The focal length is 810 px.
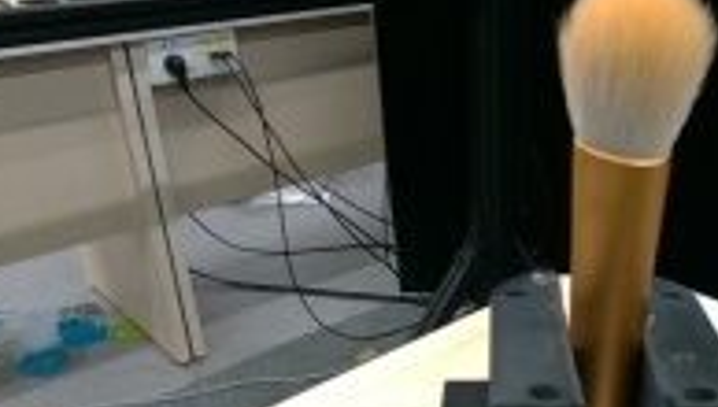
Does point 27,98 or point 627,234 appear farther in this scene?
point 27,98

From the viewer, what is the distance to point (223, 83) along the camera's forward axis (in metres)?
1.447

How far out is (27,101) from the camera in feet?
4.235

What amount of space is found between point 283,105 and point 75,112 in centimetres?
33.9

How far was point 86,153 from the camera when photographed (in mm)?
1348

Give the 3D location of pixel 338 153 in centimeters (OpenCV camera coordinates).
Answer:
(-3.0, -9.2, 157.6)

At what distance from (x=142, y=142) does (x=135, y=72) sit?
0.352ft

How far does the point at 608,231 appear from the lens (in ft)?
0.266

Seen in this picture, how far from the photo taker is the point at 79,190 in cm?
136.1

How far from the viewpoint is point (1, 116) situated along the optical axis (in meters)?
1.276

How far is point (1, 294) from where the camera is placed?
195.2 cm

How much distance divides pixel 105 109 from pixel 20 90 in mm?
114

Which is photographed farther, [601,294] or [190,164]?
[190,164]

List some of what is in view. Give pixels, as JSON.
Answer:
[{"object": "makeup brush", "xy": [619, 194]}]

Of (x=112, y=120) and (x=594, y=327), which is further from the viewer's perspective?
(x=112, y=120)

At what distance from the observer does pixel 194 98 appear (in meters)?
1.423

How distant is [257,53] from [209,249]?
650 mm

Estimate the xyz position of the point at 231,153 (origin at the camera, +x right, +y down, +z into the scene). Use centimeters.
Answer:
(-21.1, -8.3, 148.1)
